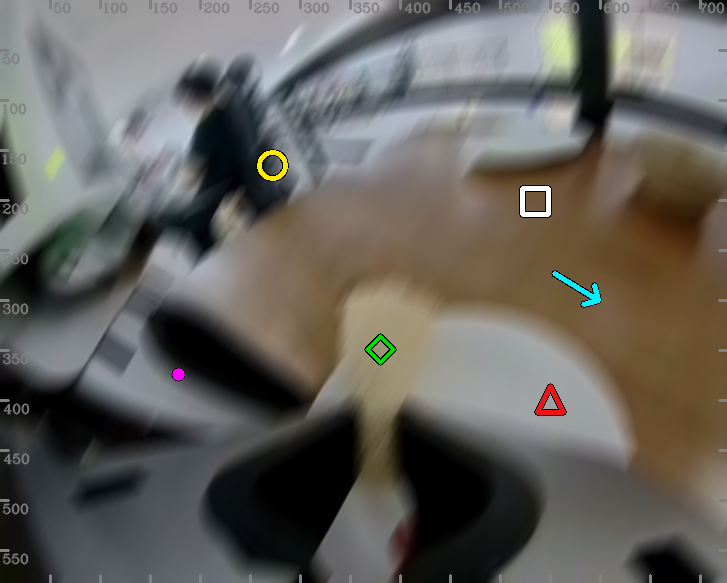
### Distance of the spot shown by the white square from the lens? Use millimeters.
~188 millimetres

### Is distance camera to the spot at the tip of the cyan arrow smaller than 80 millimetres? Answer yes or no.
no

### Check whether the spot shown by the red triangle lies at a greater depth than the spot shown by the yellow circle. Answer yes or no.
no

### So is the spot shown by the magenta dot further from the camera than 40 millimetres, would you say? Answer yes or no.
yes

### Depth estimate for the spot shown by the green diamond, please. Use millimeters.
~98 millimetres

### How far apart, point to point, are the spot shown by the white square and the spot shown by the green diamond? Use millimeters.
~204 millimetres

